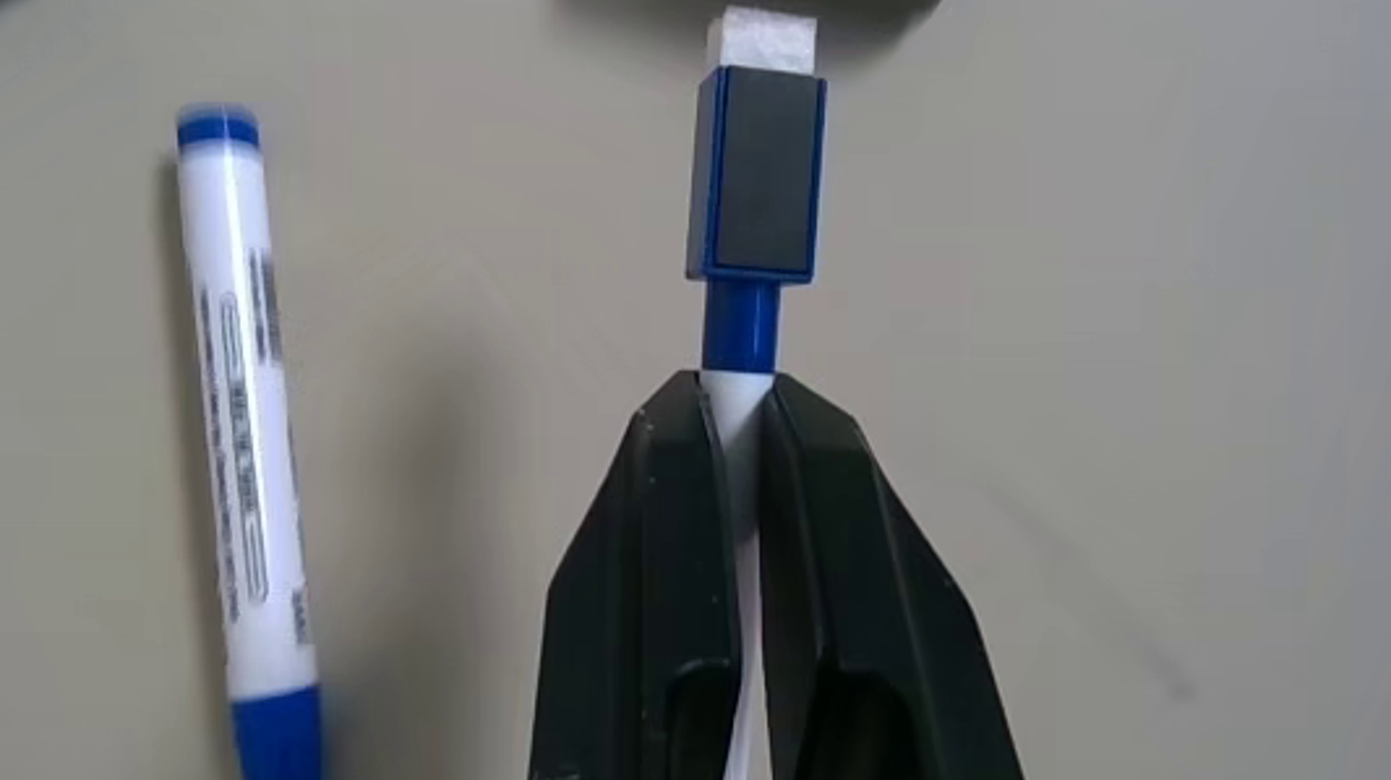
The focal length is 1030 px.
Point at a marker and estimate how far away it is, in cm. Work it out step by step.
Pixel: (217, 144)
Edges: (215, 511), (296, 503)
Apparent size = sqrt((296 - 215)**2 + (511 - 503)**2) = 81 px
True size ~ 1.3 cm
Distance from the camera = focal length * true size / apparent size = 1030 * 1.3 / 81 = 16.5 cm
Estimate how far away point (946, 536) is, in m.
0.188
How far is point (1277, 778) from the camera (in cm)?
18.7
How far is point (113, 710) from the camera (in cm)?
17.8
